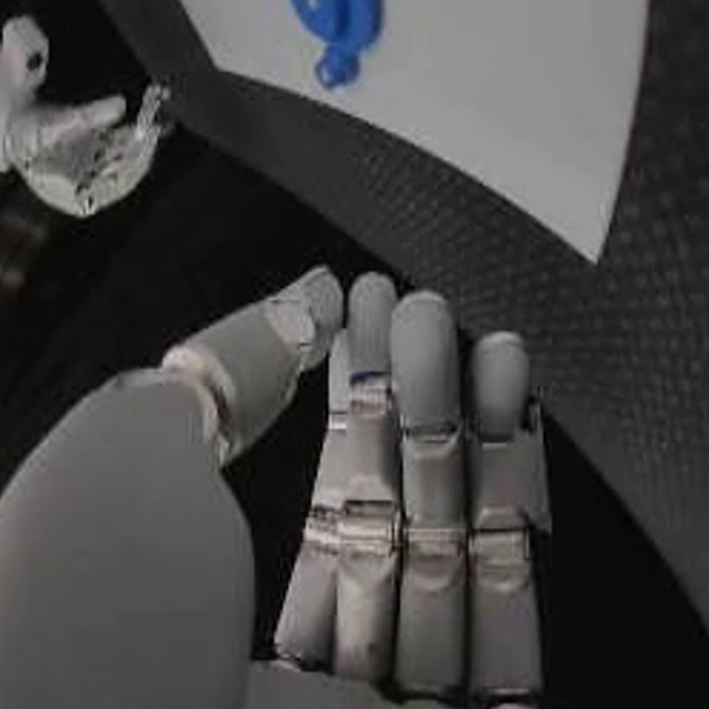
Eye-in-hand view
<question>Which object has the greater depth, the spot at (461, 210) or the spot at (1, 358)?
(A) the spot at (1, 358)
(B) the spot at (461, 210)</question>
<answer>A</answer>
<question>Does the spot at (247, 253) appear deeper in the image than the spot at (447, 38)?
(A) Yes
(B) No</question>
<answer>A</answer>
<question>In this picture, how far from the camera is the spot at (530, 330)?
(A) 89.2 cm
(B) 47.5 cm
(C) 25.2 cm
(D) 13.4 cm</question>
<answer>C</answer>
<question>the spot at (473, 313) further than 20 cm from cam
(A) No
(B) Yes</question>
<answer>B</answer>
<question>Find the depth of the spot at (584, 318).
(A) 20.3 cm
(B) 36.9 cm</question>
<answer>A</answer>
